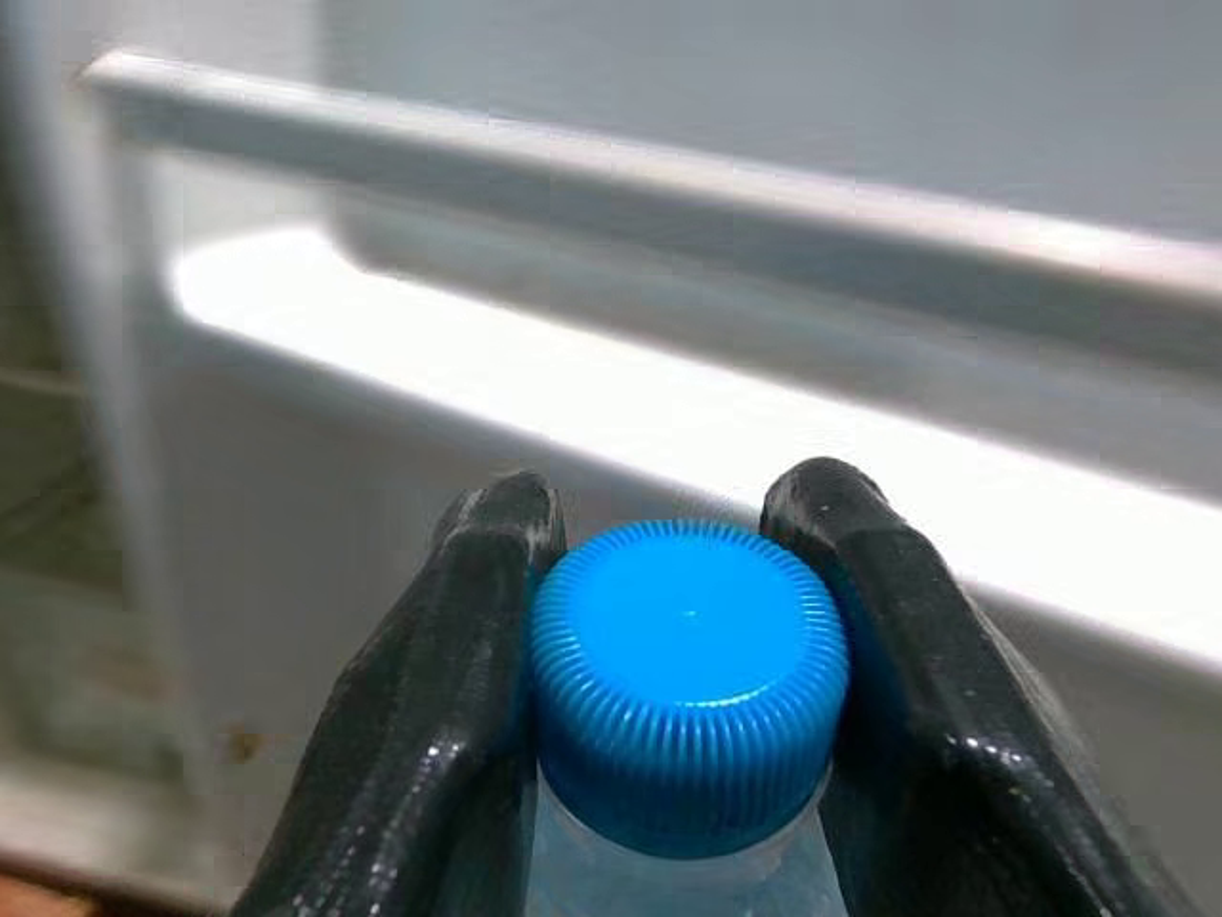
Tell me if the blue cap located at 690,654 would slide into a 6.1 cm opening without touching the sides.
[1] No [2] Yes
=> 2
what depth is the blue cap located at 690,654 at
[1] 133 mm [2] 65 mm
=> 2
